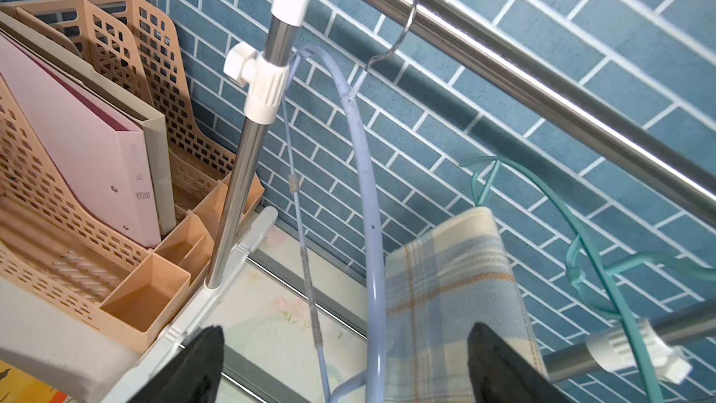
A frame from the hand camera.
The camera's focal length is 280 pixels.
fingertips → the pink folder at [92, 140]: 32.7 cm
